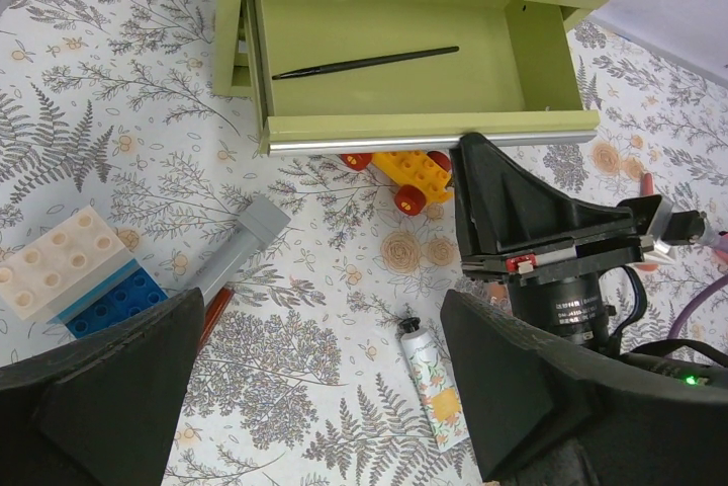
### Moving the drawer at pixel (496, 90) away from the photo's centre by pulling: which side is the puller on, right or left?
Right

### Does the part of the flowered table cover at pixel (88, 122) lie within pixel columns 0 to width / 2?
Yes

